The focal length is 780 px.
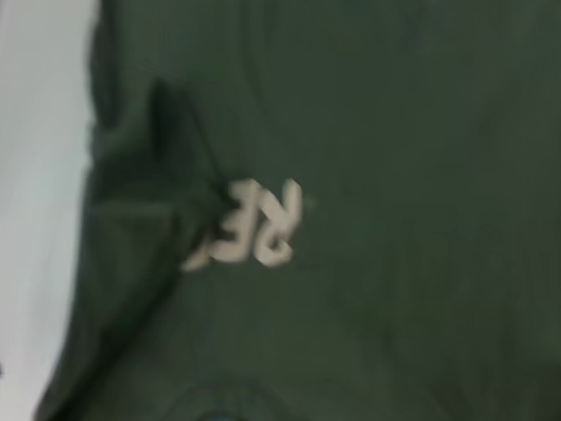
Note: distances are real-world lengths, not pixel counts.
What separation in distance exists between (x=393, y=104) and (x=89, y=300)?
31.4cm

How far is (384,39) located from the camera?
0.450 m

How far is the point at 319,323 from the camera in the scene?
1.391ft

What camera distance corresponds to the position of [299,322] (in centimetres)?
43.6

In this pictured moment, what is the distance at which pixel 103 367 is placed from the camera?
580 millimetres

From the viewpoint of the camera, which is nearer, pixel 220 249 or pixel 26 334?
pixel 220 249

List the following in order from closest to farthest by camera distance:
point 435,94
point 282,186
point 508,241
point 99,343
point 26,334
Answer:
point 508,241 < point 435,94 < point 282,186 < point 99,343 < point 26,334

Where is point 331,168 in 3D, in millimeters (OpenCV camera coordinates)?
(29, -25, 450)

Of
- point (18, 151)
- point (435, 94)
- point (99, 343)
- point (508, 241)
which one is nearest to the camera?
point (508, 241)

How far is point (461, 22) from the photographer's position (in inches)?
16.04

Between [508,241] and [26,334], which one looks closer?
[508,241]

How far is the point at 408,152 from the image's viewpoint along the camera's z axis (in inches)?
16.12

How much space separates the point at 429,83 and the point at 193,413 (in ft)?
0.809

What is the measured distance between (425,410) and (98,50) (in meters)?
0.507

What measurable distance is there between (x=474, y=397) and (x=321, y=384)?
0.313 ft

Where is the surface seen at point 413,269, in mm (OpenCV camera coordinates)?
(66, 29, 385)

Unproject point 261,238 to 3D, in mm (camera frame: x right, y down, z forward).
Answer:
(-12, 18, 481)

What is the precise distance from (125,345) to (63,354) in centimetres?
8.6

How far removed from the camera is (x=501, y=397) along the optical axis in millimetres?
331

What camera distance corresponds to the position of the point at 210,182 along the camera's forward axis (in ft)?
1.777

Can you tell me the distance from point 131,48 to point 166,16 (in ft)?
0.168

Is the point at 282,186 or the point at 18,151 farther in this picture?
the point at 18,151

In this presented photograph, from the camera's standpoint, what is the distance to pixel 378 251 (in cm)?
40.5
